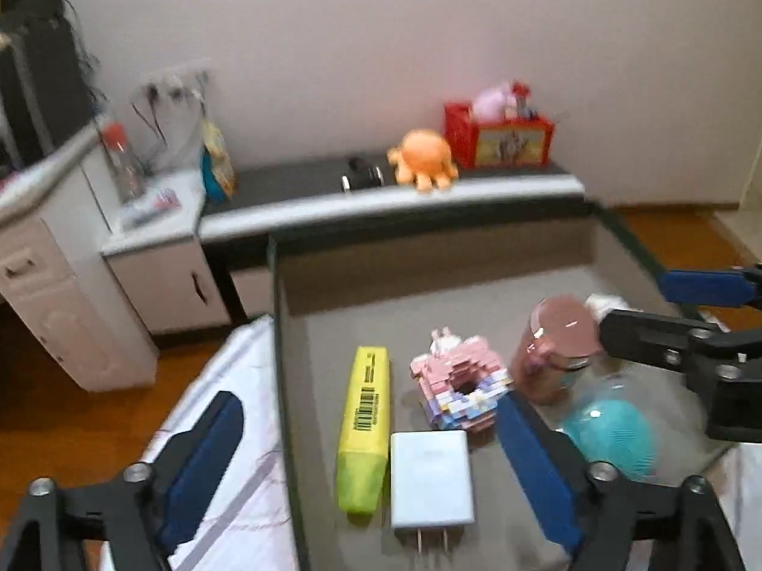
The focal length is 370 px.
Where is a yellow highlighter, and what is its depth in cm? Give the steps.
Location: (364, 416)
Opposite edges: (341, 429), (390, 434)
Size in pixels = sqrt((390 - 341)**2 + (434 - 429)**2) = 49 px
Physical size ~ 2.6 cm
Depth = focal length * physical size / size in pixels = 370 * 2.6 / 49 = 19.6 cm
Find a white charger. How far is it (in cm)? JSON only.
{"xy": [429, 477], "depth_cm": 15.9}
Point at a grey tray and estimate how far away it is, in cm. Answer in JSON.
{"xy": [436, 290], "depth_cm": 27.9}
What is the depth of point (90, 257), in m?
0.769
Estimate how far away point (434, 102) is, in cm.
111.3
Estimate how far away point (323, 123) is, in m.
1.098
